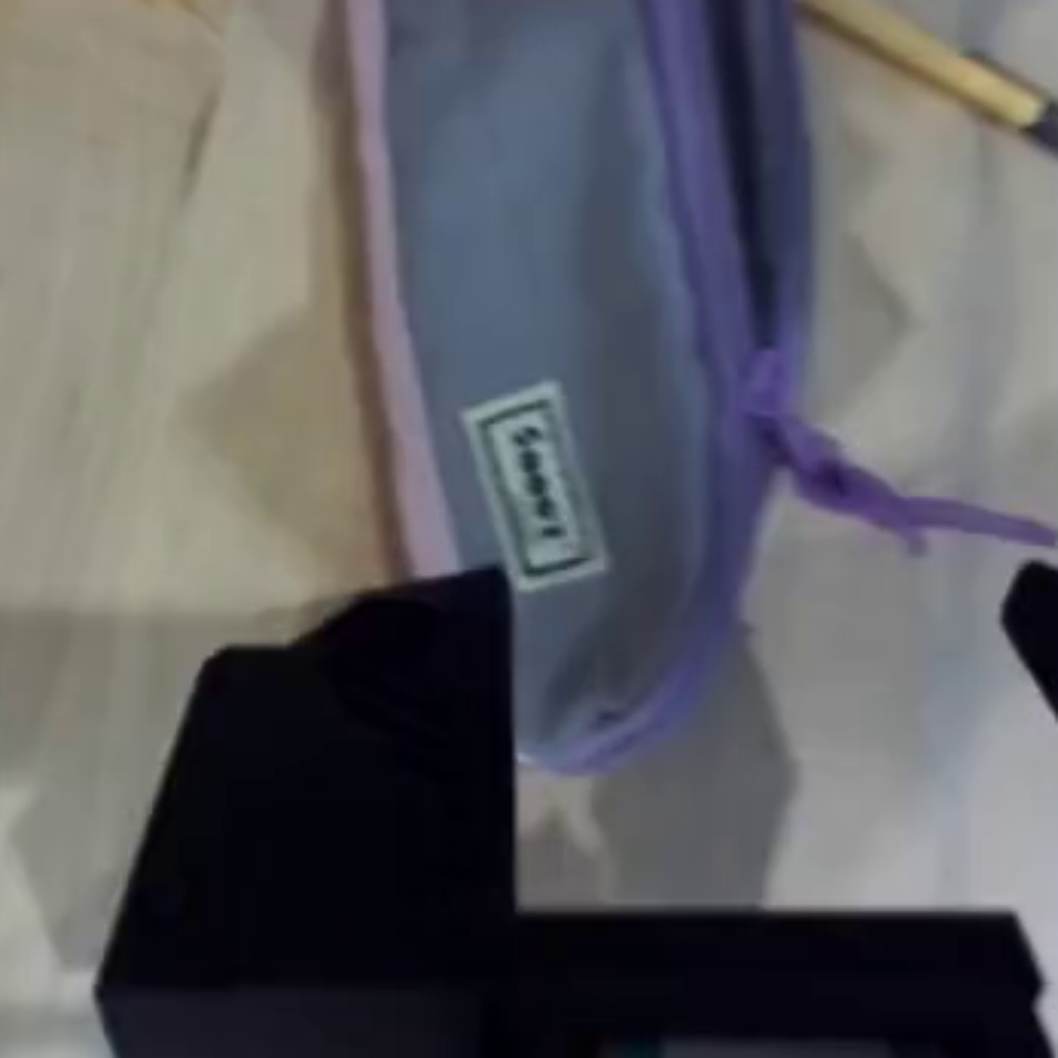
The length of the small label located at [522, 431] is about 38 millimetres.
For the small label located at [522, 431] versus the pen located at [839, 7], closer to the camera is the small label.
